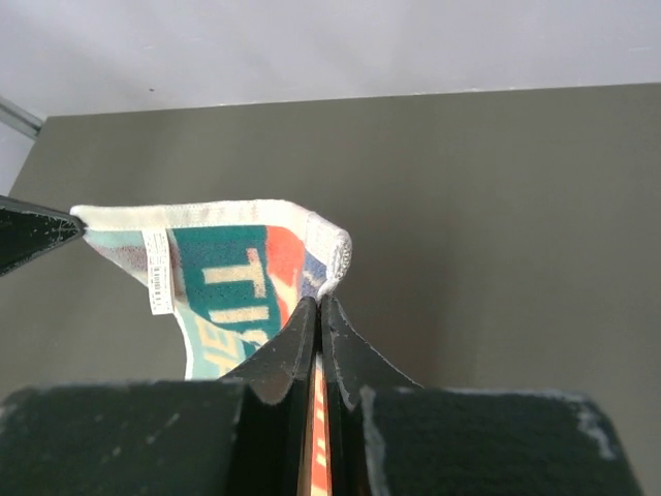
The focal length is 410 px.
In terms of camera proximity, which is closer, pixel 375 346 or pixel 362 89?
pixel 375 346

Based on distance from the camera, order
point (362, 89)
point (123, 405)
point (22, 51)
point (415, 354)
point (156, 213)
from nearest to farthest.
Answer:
point (123, 405) < point (156, 213) < point (415, 354) < point (362, 89) < point (22, 51)

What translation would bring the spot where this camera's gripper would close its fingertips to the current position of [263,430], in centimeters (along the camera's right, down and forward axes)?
(-0.3, -0.2, -10.9)

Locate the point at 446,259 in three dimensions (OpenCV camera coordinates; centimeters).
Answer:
(9.6, 0.7, 33.3)

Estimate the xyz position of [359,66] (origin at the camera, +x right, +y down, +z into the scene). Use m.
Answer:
(0.029, -0.179, 0.390)

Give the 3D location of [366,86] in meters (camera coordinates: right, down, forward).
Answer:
(0.037, -0.169, 0.413)

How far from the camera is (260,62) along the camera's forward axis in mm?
420

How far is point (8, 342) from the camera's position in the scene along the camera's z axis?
0.508 m

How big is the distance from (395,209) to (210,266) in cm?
18.3

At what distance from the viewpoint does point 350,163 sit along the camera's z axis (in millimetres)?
403

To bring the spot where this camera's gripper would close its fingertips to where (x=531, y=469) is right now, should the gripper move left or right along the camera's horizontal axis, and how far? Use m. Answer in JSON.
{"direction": "right", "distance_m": 0.019}

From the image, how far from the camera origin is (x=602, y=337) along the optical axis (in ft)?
0.898

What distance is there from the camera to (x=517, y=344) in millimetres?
291

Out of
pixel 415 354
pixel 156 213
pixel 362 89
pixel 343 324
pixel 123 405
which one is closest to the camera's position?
pixel 123 405

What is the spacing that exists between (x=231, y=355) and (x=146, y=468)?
0.801 ft

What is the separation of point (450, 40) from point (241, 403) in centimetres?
37.3

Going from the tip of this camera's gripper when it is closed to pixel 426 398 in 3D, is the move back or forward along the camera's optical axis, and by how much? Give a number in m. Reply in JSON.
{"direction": "back", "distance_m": 0.115}

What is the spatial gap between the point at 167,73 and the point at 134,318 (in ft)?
0.955

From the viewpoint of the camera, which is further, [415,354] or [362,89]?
[362,89]

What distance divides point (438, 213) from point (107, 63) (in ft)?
1.448

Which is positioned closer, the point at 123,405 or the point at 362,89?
the point at 123,405

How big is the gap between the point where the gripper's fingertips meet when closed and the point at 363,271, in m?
0.211

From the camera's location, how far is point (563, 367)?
0.905 ft

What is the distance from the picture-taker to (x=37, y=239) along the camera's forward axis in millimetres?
242

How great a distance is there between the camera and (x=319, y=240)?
0.170 meters

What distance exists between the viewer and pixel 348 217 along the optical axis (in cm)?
38.2

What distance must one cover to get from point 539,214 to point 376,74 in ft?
0.664
